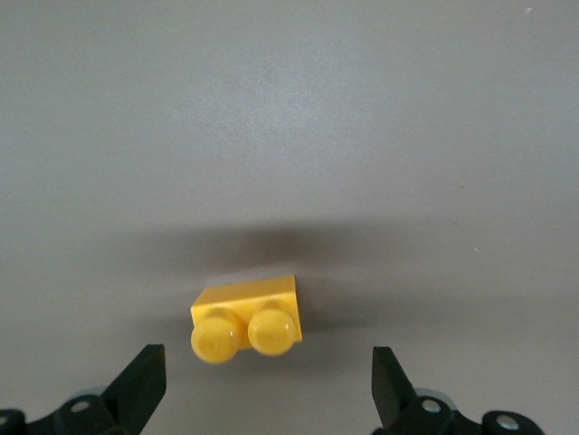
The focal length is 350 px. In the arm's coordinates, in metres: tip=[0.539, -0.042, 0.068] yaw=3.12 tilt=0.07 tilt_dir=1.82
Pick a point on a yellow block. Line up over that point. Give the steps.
Yellow block: at (246, 321)
Spot straight below the gripper: (272, 325)
Offset right in the picture ~ -0.017 m
Offset up in the picture ~ -0.003 m
Picture right, in the arm's axes = (cos(yaw), sin(yaw)) = (cos(3.12), sin(3.12)) = (-1.000, 0.022)
Picture up, in the arm's axes = (-sin(yaw), cos(yaw)) = (-0.022, -1.000)
Move = offset right * picture right + offset up * picture up = -0.017 * (-1.000, 0.022) + (-0.003) * (-0.022, -1.000) = (0.017, 0.003) m
New position = tip + move = (0.539, -0.042) + (0.017, 0.003) = (0.556, -0.039) m
Distance to move = sqrt(0.017**2 + 0.003**2) = 0.017 m
Lined up to begin with (within 0.02 m)? 0.017 < 0.02, so yes
